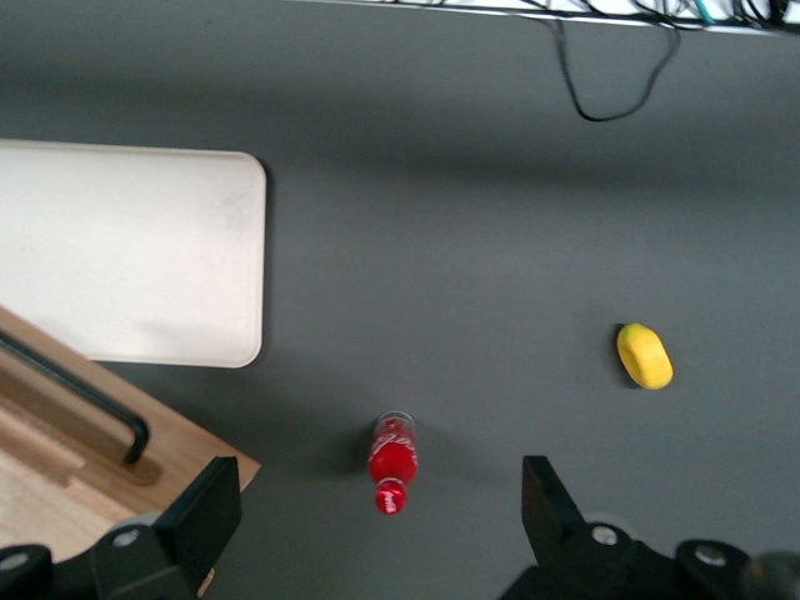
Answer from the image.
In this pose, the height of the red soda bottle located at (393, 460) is 190 mm.
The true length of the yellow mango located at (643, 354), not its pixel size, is 84 mm.
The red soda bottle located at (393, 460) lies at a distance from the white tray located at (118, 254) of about 432 mm.
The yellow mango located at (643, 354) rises 54 mm from the table.
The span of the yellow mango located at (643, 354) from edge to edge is 51 mm.
